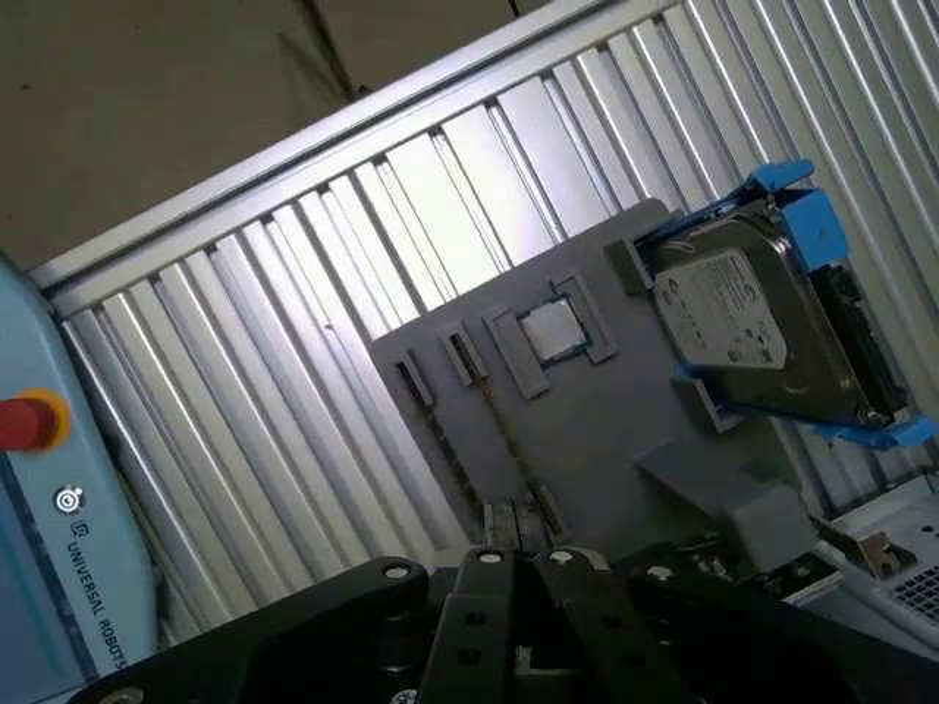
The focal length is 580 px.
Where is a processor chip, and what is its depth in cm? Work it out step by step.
Position in the image: (556, 335)
Opposite edges: (541, 306), (565, 355)
Size in pixels = sqrt((565 - 541)^2 + (355 - 306)^2) = 55 px
Real size: about 3.3 cm
Distance = focal length * real size / size in pixels = 580 * 3.3 / 55 = 34.8 cm
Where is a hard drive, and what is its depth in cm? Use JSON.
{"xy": [748, 324], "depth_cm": 26.5}
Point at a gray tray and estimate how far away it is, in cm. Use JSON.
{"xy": [587, 426], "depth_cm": 36.3}
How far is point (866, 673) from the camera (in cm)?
7.8
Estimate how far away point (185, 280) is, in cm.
36.0
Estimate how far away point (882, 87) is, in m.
0.367
